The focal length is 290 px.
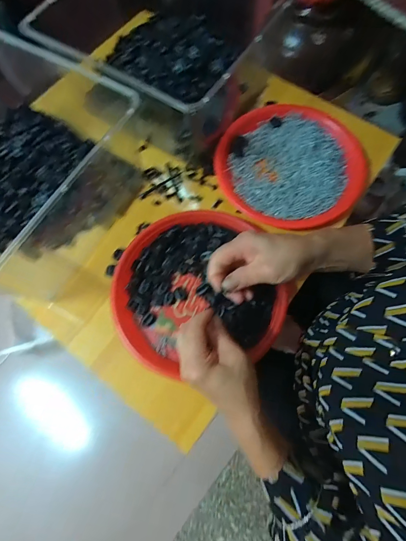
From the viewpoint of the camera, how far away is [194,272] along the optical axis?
0.43 meters

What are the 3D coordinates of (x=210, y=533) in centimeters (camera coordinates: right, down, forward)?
(1.8, 68.3, 73.7)

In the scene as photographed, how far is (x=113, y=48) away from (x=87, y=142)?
0.19 metres

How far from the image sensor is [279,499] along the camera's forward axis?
278mm

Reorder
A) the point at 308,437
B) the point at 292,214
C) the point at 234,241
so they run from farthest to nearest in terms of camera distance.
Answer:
1. the point at 292,214
2. the point at 308,437
3. the point at 234,241

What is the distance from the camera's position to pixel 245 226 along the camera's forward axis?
1.413 ft

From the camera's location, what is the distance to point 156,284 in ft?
1.39

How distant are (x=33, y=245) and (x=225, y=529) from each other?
0.83 metres

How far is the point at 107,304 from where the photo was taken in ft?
1.40

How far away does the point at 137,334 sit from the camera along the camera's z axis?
0.40 m

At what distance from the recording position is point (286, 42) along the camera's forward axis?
976mm

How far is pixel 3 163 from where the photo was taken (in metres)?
0.49

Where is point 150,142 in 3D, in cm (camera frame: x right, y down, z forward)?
(-9.2, -22.3, 51.7)

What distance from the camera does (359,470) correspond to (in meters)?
0.22

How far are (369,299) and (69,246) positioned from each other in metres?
0.42

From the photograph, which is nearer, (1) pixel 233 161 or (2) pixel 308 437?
(2) pixel 308 437

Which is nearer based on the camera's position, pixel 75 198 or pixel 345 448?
pixel 345 448

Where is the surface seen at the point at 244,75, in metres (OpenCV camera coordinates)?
(0.075, -0.355, 0.535)

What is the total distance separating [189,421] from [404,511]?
0.23m

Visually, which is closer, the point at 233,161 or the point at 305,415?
the point at 305,415

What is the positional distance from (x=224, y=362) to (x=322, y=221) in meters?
0.27

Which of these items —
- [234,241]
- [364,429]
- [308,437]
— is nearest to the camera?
[364,429]

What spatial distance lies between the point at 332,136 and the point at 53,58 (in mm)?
424
